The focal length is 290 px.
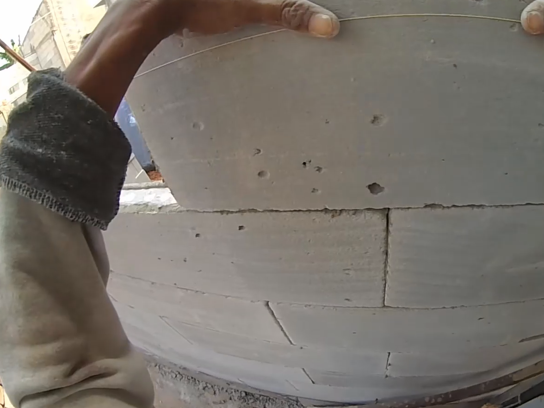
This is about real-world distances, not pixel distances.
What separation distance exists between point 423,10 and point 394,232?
211 mm

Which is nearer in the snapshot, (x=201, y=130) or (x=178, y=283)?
(x=201, y=130)

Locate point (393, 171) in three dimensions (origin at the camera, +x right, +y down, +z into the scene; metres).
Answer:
(0.100, -0.027, 0.220)

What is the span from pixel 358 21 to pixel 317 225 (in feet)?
0.65

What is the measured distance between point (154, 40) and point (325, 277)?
0.32 m

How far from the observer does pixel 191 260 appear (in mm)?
422

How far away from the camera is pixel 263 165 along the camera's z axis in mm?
253

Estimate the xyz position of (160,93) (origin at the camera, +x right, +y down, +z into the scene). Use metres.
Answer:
(-0.102, -0.099, 0.230)

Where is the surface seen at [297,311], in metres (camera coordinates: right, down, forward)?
(0.040, 0.177, 0.444)

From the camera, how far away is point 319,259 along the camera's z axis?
33.2 cm

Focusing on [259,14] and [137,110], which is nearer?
[259,14]

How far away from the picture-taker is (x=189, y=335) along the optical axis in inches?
30.38

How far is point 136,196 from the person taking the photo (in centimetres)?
41.1

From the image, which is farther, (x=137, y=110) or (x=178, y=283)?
(x=178, y=283)

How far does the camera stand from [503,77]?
0.448 feet

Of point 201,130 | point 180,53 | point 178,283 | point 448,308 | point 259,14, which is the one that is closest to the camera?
point 259,14

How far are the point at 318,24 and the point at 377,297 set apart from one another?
0.34m

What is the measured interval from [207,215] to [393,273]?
0.23 meters

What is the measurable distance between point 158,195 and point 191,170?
146 millimetres

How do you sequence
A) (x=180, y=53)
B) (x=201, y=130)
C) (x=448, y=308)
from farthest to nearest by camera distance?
1. (x=448, y=308)
2. (x=201, y=130)
3. (x=180, y=53)

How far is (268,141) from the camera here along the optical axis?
0.23 meters

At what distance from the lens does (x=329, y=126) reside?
0.21m

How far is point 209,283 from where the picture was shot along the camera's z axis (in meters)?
0.46
